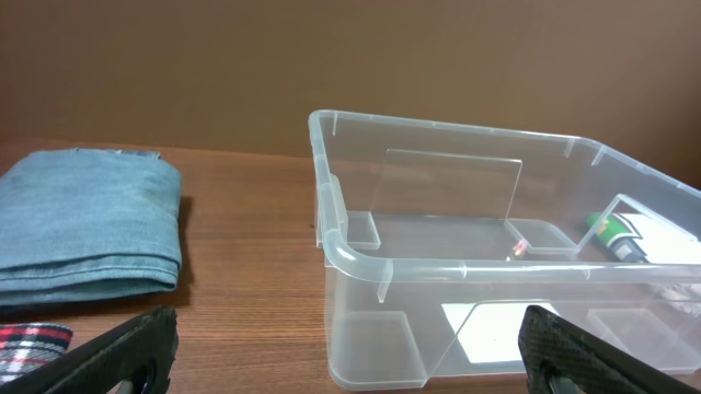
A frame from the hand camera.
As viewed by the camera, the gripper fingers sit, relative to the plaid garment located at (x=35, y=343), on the right.
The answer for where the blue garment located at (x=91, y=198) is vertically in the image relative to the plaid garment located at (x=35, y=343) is up.
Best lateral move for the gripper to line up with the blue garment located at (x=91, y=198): left.
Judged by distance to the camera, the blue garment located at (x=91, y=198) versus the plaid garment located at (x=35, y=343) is farther.
